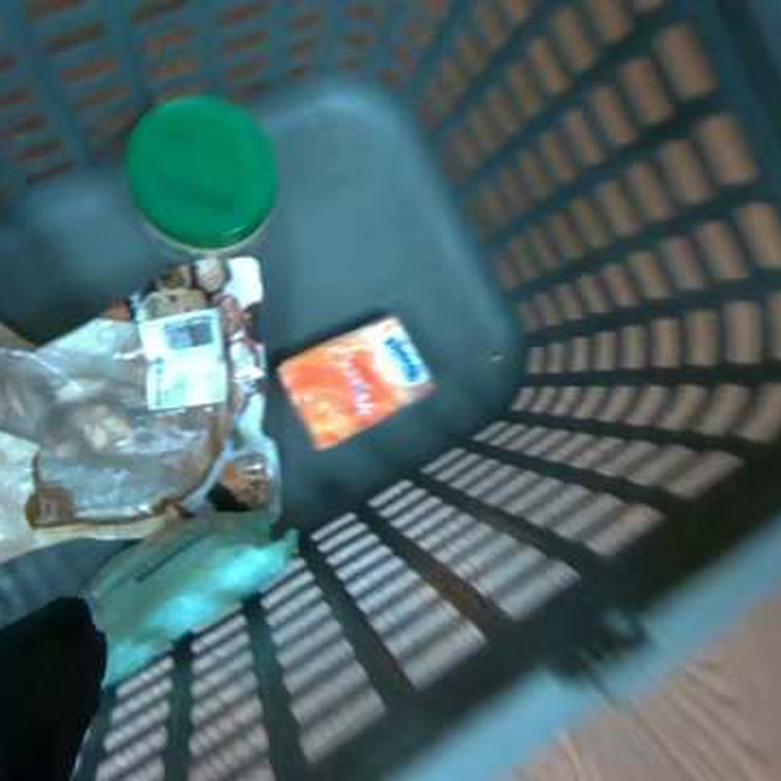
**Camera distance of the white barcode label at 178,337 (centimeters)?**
34.6 centimeters or so.

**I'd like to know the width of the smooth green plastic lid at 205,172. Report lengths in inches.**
Something like 2.5 inches.

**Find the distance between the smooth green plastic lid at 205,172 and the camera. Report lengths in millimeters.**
317 millimeters from the camera.

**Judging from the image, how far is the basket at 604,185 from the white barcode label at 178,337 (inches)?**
8.4 inches

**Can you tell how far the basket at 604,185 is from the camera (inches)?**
Close to 12.4 inches.

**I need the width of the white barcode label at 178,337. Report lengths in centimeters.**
About 3.5 centimeters.

